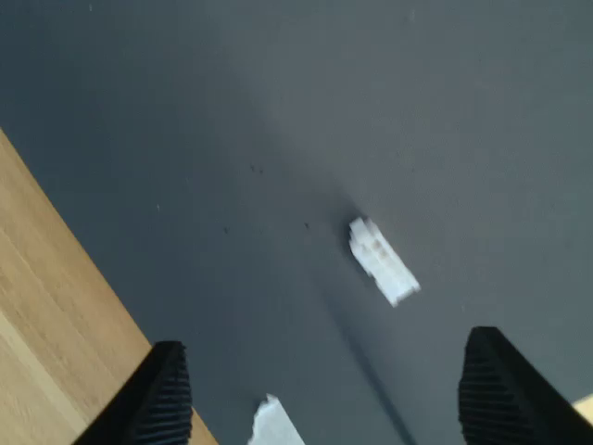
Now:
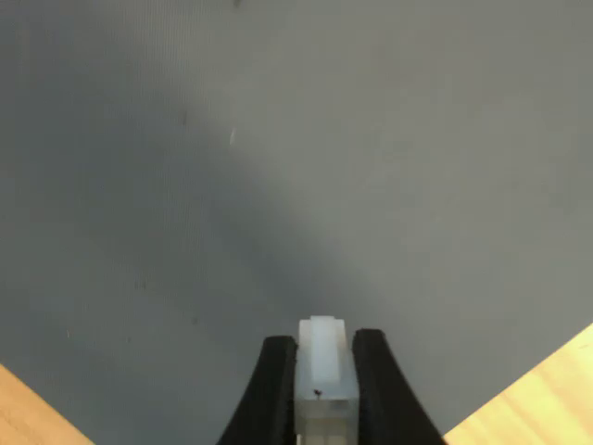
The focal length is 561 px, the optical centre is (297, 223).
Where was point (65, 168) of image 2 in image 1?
[215, 13]
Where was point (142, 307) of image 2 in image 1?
[253, 201]
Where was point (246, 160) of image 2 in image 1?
[420, 55]
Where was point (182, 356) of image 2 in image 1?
[280, 268]
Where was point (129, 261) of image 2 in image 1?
[254, 144]
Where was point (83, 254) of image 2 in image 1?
[206, 123]
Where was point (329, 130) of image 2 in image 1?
[522, 41]
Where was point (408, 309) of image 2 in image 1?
[540, 268]
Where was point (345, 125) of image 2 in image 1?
[540, 40]
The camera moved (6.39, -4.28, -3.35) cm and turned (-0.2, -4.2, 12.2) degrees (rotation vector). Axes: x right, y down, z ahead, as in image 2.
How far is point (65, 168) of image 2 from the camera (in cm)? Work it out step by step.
Match in image 1: (215, 13)
Lens distortion: small
Corrected for the turn = (215, 13) rotated by (0.2, 4.2, -12.2) degrees = (214, 31)
Shift in x = 214 - 65 = 149 px
Pixels from centre = 214 - 297 = -83 px
Depth = (focal length * move right - pixels from centre * move ahead) / shift = (561 * 6.39 - (-83) * (-3.35)) / 149 = (3584.79 - 278.05) / 149 = 3306.74 / 149 = 22.2 cm
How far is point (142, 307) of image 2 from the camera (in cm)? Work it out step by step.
Match in image 1: (253, 201)
Lens distortion: small
Corrected for the turn = (253, 201) rotated by (0.2, 4.2, -12.2) degrees = (290, 205)
Shift in x = 290 - 142 = 148 px
Pixels from centre = 290 - 297 = -7 px
Depth = (focal length * move right - pixels from centre * move ahead) / shift = (561 * 6.39 - (-7) * (-3.35)) / 148 = (3584.79 - 23.45) / 148 = 3561.34 / 148 = 24.1 cm
